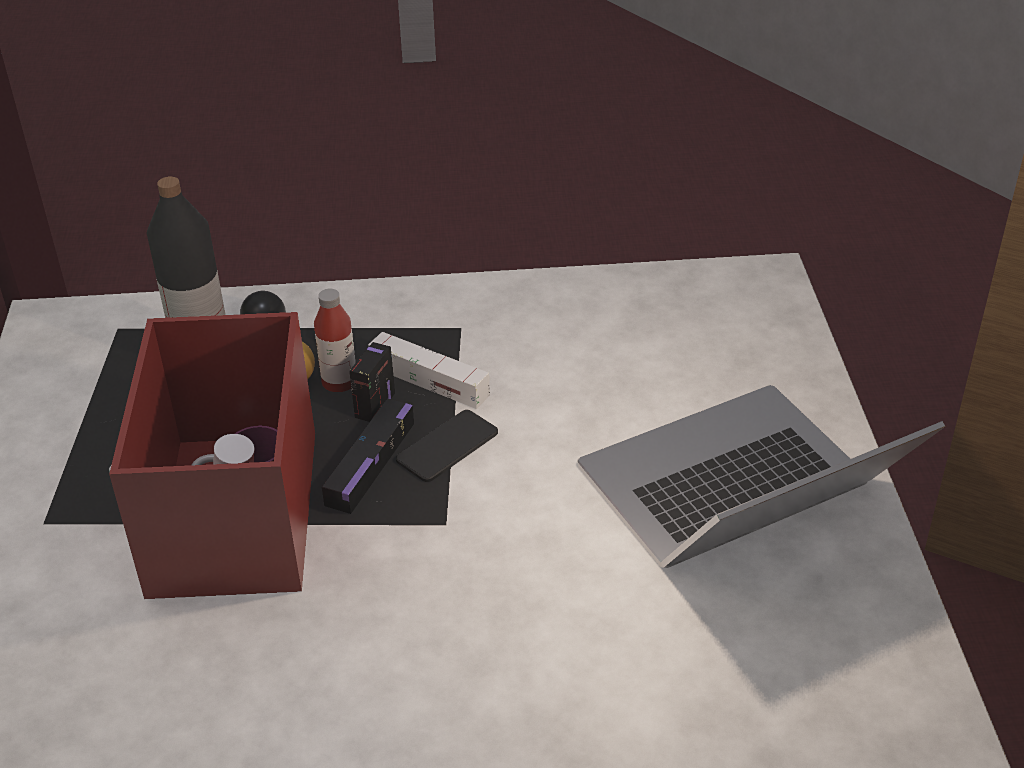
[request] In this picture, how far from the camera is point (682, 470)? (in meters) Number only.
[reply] 1.93
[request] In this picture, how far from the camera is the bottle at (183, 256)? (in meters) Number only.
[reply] 1.99
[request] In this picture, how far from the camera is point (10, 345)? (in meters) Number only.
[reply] 2.19
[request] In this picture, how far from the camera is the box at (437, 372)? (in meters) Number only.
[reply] 2.06
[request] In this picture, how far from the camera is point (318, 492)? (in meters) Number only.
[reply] 1.93
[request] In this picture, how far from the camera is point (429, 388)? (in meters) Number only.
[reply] 2.09
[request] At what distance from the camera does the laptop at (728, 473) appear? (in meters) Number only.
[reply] 1.93
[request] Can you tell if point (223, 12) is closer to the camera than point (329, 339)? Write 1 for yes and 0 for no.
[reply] 0
